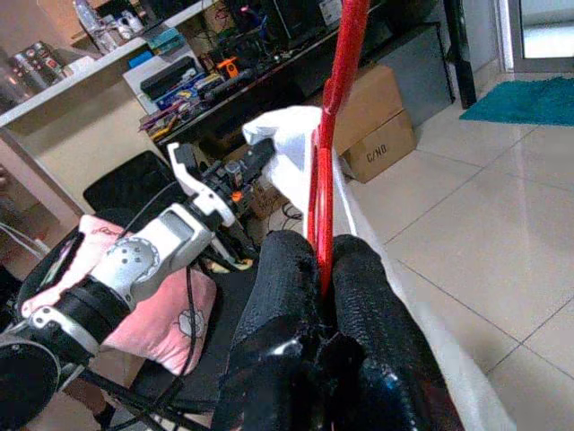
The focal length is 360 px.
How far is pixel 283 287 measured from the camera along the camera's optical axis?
0.069 meters

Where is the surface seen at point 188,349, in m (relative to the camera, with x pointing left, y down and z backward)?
(0.214, 0.304, -0.793)

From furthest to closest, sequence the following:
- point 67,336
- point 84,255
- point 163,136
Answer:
point 163,136, point 84,255, point 67,336

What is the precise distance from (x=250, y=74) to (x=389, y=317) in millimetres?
1265

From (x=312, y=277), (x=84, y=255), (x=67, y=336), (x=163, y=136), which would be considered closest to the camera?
(x=312, y=277)

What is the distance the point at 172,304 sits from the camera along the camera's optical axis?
2.598 ft

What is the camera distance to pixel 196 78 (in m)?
1.449

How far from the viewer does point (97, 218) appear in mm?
847

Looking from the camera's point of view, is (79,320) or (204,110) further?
(204,110)

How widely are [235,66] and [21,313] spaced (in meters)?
0.971

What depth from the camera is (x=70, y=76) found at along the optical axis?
1.446 meters

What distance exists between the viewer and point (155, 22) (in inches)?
58.04

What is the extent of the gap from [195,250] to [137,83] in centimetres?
134.7

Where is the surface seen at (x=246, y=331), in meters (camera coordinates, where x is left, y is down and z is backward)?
(0.007, 0.022, -0.065)

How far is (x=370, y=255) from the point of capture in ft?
0.274

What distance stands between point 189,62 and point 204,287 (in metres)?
1.058

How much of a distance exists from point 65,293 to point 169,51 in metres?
1.432

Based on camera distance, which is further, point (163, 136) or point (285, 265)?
point (163, 136)

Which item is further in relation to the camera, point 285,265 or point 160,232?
point 160,232

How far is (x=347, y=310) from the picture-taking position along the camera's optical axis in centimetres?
6.7

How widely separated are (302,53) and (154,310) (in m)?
0.940

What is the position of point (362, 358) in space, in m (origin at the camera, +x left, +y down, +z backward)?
(-0.013, 0.025, -0.061)

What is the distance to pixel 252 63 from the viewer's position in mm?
1319
